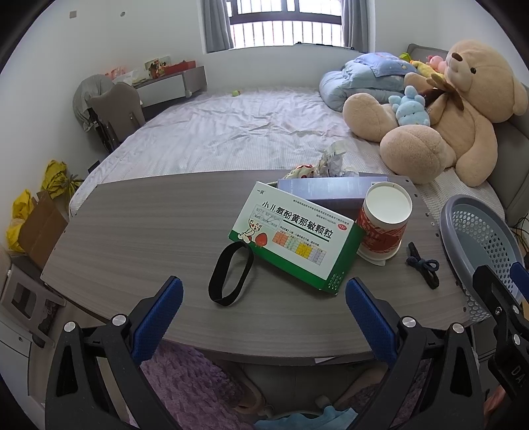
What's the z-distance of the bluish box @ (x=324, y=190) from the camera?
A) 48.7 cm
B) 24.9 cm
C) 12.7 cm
B)
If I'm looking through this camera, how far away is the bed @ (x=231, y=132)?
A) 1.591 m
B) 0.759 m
B)
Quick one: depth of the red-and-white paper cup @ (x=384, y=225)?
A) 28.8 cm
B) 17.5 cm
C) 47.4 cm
B)
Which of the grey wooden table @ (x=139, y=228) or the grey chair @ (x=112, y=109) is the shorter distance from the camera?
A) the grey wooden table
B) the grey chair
A)
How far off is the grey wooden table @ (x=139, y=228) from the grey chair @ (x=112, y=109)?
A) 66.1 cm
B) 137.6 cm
B)
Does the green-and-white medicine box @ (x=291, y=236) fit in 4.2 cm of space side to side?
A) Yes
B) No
B)
